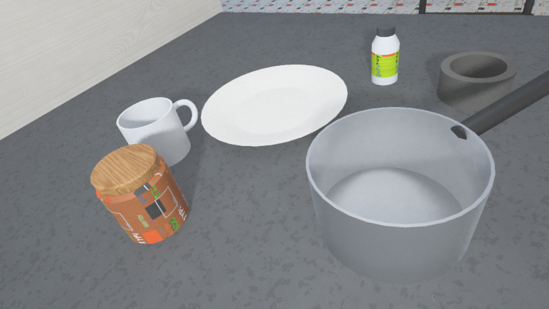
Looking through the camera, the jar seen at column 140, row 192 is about 35.9 centimeters away.
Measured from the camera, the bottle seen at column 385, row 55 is 55.5 centimeters away.
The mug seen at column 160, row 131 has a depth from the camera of 48.9 centimeters.
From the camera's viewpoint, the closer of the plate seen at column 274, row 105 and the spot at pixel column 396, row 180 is the spot at pixel column 396, row 180.
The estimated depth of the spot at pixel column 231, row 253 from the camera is 38.0 centimeters.
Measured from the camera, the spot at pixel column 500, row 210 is 35.6 centimeters away.
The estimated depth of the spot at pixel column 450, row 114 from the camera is 49.6 centimeters.
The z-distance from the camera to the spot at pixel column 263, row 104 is 61.2 centimeters.
